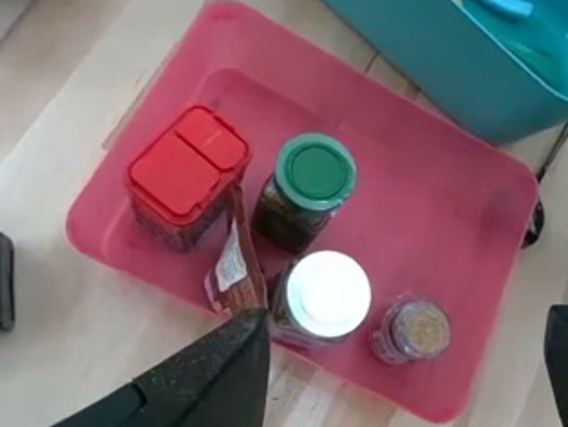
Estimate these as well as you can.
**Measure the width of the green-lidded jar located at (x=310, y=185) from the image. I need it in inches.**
1.5 in

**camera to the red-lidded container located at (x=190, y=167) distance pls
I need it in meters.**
0.323 m

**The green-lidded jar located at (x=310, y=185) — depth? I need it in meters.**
0.313 m

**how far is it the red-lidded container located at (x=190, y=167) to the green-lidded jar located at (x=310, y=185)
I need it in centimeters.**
6.8 cm

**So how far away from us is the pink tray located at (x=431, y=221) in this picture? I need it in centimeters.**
44.8 cm

